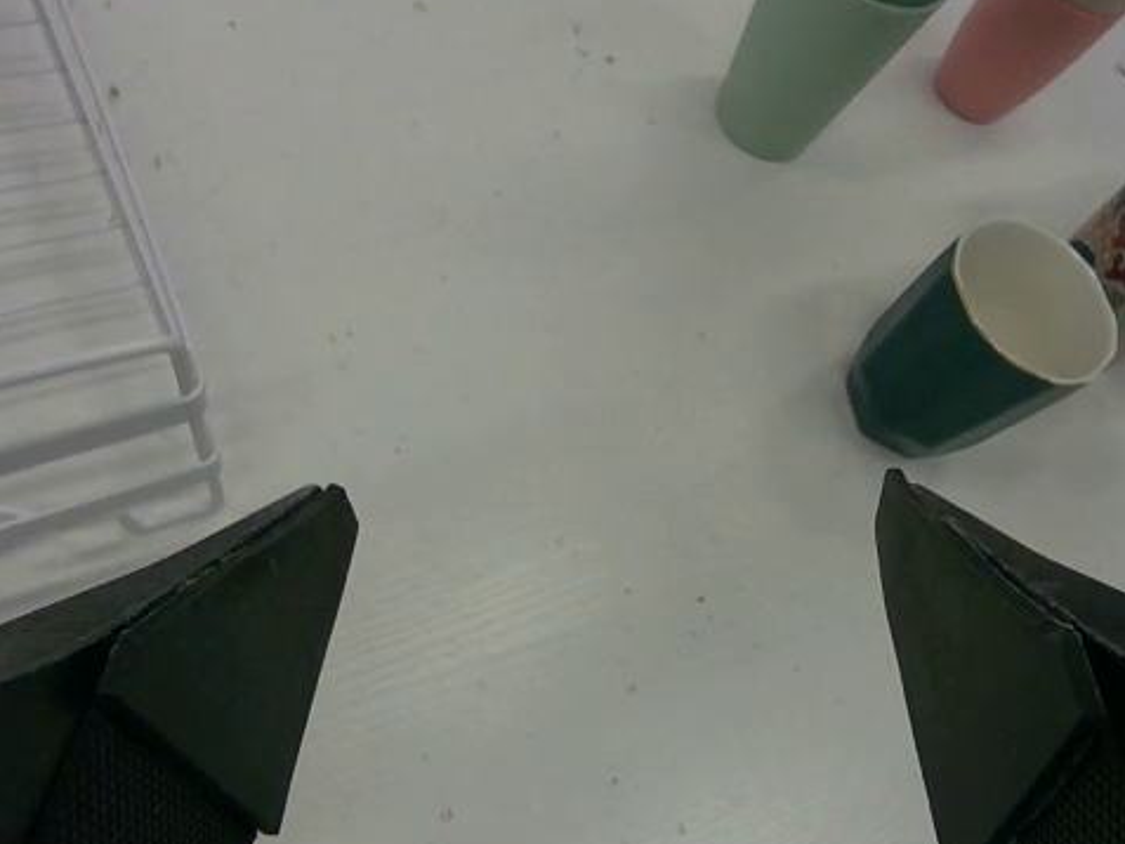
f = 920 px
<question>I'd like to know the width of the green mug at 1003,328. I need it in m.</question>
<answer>0.079 m</answer>
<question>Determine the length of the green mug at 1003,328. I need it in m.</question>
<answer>Roughly 0.125 m.</answer>
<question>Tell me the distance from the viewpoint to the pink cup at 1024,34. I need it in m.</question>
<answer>I'd say 0.545 m.</answer>
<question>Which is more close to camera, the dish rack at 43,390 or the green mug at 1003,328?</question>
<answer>The dish rack is closer to the camera.</answer>
